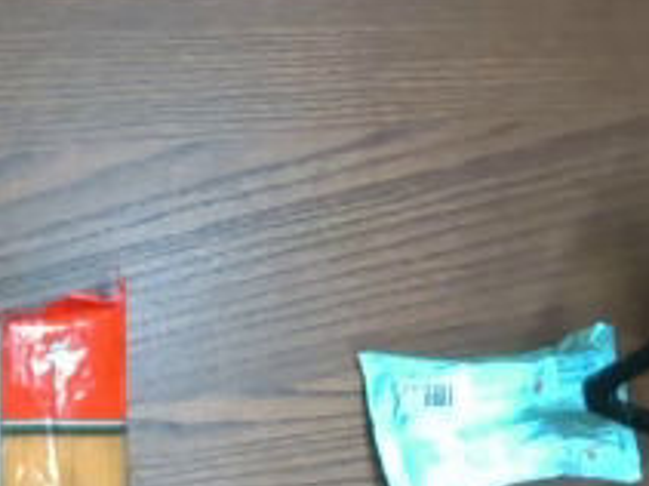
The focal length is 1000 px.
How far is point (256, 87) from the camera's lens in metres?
0.490

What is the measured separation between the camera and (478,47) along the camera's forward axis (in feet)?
1.769

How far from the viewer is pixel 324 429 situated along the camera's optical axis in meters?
0.467

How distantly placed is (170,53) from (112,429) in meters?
0.185

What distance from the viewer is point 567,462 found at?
1.602 ft

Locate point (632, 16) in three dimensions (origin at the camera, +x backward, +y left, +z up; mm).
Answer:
(-580, -175, 129)

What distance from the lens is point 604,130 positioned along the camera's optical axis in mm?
557

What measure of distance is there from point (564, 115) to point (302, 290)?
183 millimetres

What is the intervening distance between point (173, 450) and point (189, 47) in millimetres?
191

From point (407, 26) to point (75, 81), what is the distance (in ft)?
0.581

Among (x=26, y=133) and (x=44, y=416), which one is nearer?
(x=44, y=416)

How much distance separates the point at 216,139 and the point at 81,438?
161 millimetres

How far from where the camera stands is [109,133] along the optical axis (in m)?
0.459

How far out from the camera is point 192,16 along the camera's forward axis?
1.593 ft

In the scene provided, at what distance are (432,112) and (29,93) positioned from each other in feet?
0.667

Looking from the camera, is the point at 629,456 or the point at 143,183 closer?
the point at 143,183

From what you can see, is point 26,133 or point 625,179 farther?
point 625,179

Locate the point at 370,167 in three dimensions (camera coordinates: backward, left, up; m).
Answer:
(-0.503, -0.022, 0.038)

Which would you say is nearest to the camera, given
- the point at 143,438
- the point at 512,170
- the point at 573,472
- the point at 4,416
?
the point at 4,416

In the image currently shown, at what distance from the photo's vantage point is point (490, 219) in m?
0.520

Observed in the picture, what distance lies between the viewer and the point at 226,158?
0.477 metres

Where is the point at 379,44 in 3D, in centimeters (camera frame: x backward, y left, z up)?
(-51.9, -2.8, 10.2)

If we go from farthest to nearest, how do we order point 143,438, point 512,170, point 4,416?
point 512,170 > point 143,438 > point 4,416
